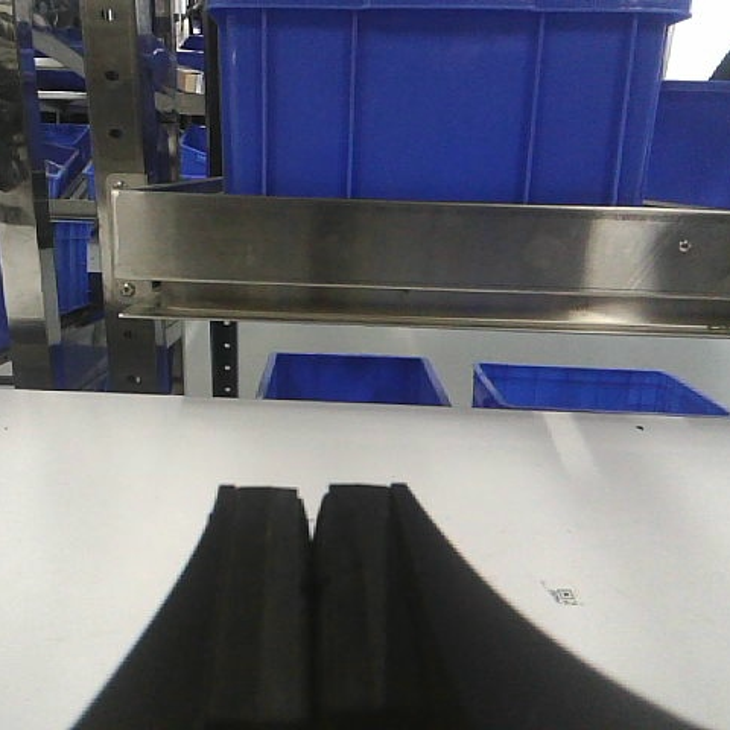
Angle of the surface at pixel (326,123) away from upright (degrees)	5 deg
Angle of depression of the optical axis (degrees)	24 deg
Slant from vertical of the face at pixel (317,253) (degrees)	5 deg
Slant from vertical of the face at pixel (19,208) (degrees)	1 deg
